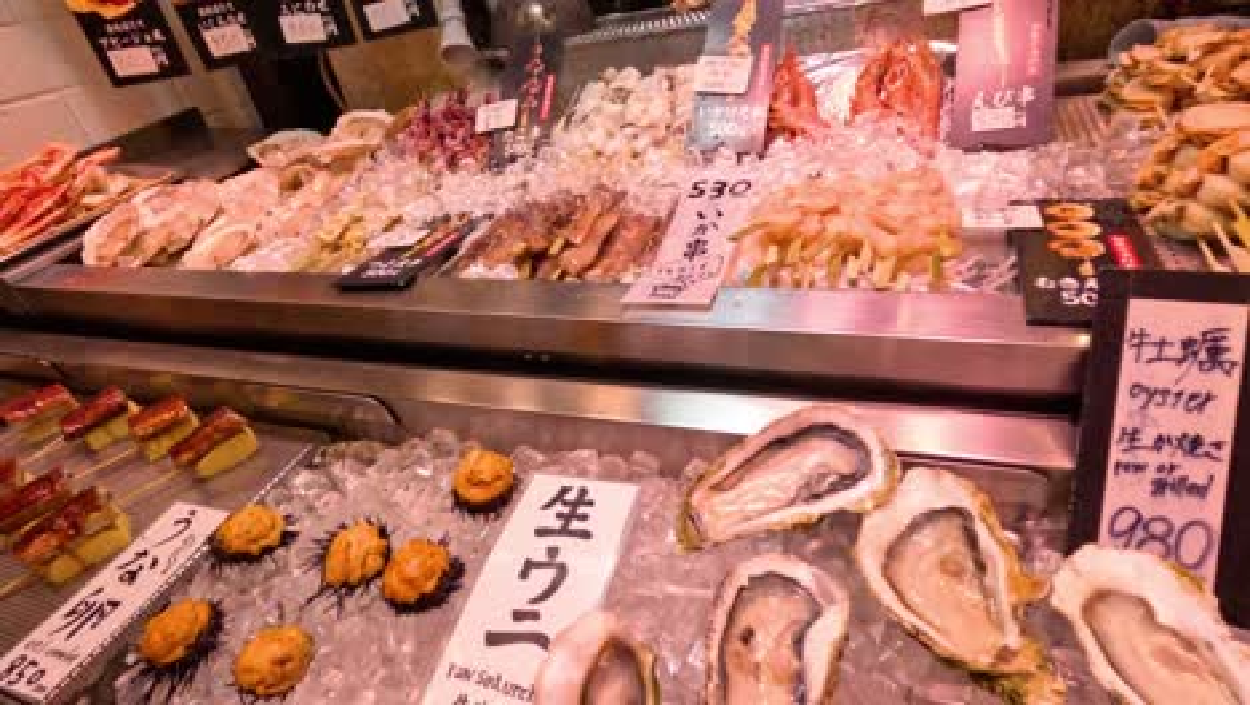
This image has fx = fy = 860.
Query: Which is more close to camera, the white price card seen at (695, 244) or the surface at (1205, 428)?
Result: The surface at (1205, 428).
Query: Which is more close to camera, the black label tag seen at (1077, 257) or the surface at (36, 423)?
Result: The black label tag seen at (1077, 257).
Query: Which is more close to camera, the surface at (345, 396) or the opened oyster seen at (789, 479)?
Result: The opened oyster seen at (789, 479).
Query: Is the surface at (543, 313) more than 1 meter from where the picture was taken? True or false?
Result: False.
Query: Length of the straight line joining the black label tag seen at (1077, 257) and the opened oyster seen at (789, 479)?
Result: 25.6 centimeters.
